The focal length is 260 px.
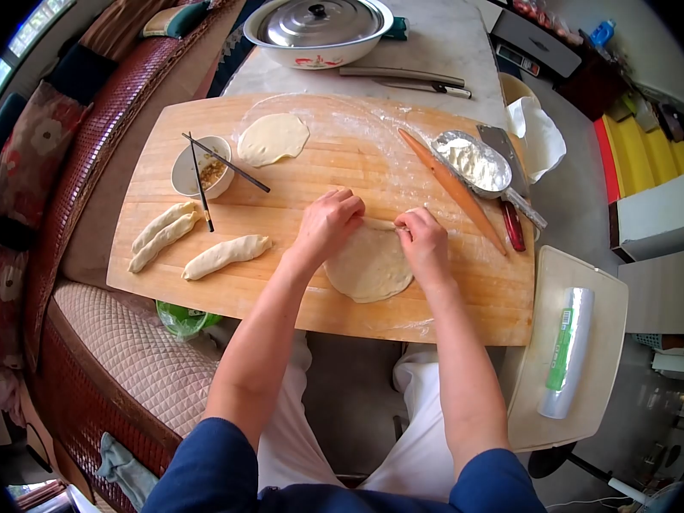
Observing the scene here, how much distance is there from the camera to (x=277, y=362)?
1.060 ft

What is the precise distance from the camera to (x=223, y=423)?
217 mm

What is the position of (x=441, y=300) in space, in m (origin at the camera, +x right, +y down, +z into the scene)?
(0.142, 0.061, 0.351)

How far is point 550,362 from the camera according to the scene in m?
0.433

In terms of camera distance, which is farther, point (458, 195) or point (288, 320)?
point (458, 195)

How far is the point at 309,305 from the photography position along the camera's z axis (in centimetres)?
42.8

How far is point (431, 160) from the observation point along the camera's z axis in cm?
44.6

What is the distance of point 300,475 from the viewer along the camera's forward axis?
316mm

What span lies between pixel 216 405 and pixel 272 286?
178 millimetres

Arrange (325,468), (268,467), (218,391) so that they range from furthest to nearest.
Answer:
(325,468), (268,467), (218,391)

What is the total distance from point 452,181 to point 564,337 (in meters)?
0.426

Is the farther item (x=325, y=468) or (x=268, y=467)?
(x=325, y=468)

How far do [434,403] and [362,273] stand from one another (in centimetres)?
25.4

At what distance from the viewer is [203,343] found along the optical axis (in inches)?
27.55

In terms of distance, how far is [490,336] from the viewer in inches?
16.31

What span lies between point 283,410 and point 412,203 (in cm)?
41.5

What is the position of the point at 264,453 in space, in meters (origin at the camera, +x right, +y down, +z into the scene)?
(-0.121, 0.300, 0.307)

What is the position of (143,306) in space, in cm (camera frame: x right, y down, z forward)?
(-69.3, 16.5, 71.1)

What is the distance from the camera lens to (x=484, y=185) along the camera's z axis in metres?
0.462

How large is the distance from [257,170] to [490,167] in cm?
46.8

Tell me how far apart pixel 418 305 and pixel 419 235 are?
13.4 centimetres

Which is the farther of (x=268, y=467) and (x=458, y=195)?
(x=458, y=195)

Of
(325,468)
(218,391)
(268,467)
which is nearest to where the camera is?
(218,391)
